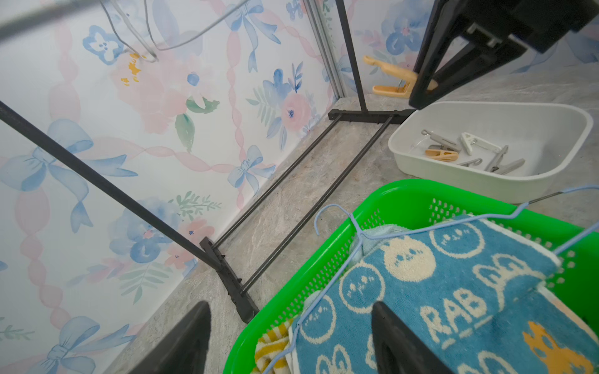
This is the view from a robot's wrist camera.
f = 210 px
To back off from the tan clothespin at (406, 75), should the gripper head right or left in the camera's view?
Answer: left
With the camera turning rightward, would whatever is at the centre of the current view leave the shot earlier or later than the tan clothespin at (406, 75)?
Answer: earlier
